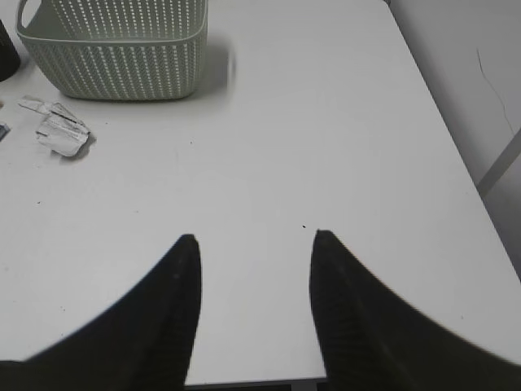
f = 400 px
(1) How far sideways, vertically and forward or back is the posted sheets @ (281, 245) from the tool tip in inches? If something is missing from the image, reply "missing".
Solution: missing
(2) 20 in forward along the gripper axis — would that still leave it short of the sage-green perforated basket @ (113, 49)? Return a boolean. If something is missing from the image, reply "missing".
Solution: False
